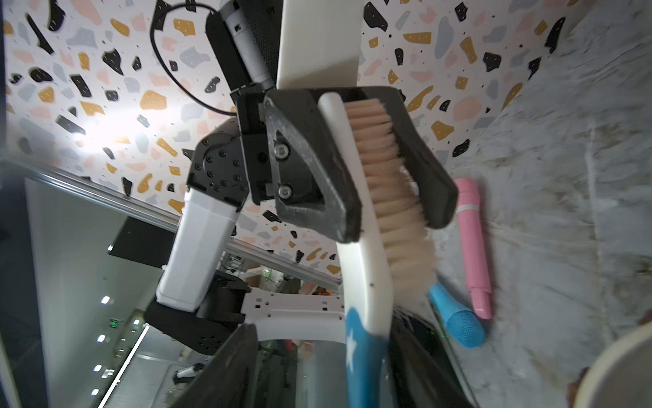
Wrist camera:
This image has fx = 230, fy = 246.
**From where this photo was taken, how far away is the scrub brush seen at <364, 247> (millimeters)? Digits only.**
74

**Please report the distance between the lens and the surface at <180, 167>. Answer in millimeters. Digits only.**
576

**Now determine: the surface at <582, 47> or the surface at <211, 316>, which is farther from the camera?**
surface at <582, 47>

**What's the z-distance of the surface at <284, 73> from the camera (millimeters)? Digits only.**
111

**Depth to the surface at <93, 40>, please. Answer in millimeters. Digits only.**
446

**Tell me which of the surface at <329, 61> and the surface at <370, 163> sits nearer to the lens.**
surface at <370, 163>

